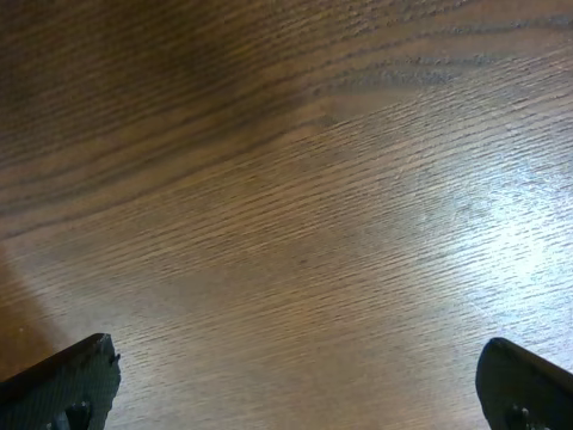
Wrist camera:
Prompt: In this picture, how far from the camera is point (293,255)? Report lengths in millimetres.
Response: 174

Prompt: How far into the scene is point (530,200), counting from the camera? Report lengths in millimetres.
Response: 159

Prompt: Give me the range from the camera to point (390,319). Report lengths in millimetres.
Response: 187

